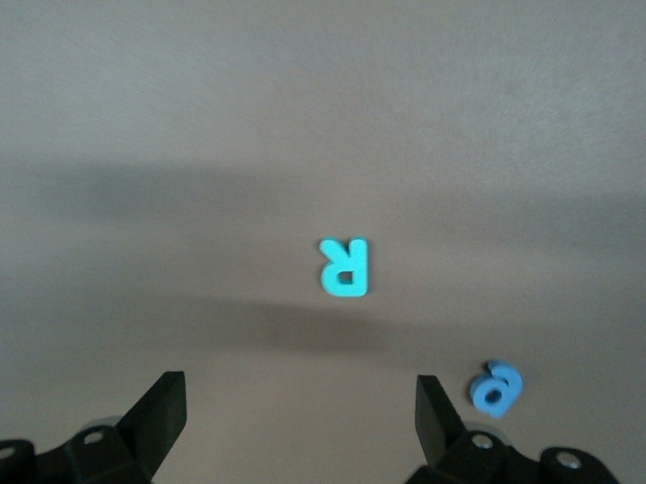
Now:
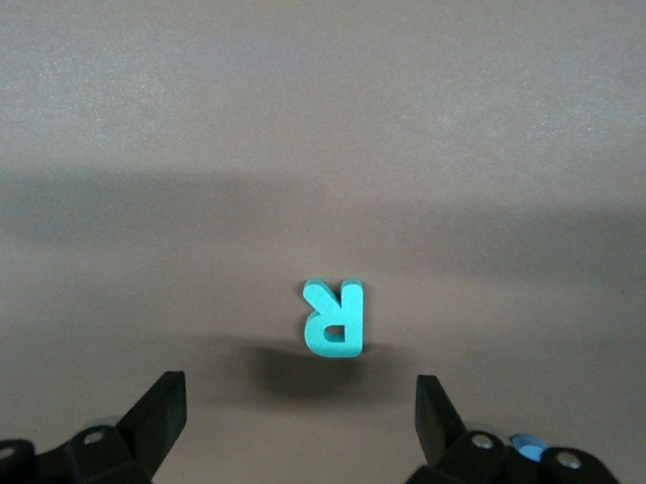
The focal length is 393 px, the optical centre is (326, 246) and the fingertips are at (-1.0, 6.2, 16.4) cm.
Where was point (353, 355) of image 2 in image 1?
[360, 295]
